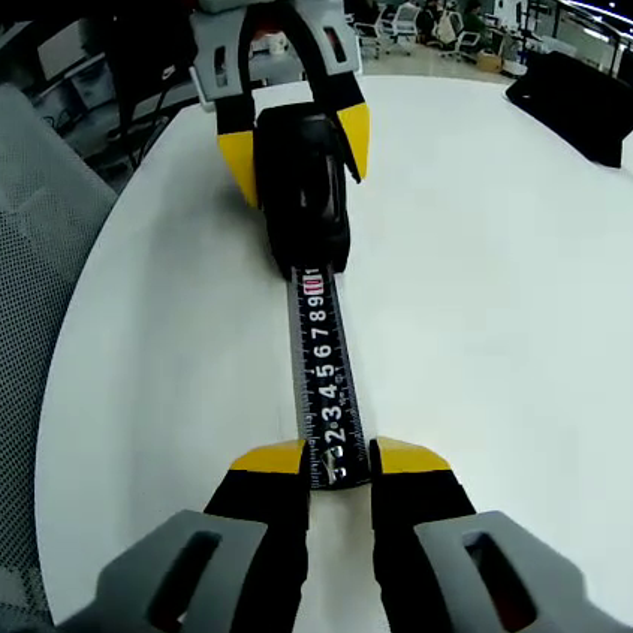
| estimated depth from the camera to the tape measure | 13 cm. |
